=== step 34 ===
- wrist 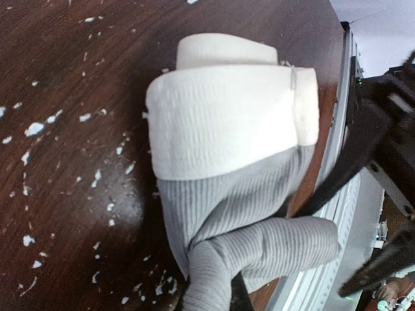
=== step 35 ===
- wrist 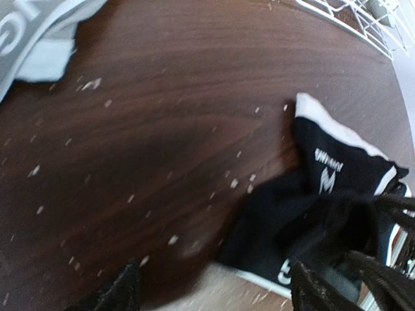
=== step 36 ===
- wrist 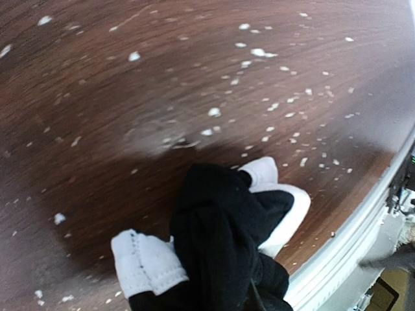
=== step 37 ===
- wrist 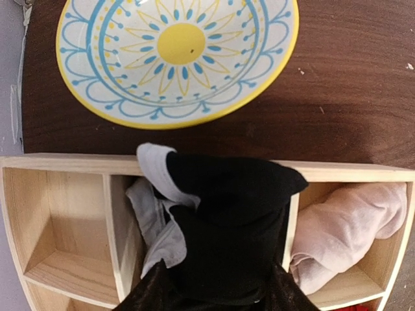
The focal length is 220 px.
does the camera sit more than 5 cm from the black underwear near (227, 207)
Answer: yes
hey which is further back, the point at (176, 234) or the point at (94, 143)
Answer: the point at (94, 143)
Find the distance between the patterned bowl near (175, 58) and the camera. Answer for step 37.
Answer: 12.7 cm
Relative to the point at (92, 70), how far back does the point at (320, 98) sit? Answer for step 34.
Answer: 13.5 cm
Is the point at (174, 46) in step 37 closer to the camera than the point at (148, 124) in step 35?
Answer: no
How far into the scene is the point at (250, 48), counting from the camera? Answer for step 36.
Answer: 9.7 cm
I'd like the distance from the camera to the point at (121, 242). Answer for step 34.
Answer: 7.9 cm
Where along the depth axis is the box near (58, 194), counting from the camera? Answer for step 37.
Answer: 14.1 cm
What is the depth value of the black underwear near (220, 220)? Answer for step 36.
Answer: 7.3 cm
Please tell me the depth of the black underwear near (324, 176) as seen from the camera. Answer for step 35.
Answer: 15.1 cm
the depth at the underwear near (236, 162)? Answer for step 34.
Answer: 7.8 cm
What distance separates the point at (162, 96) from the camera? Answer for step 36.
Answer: 8.4 cm
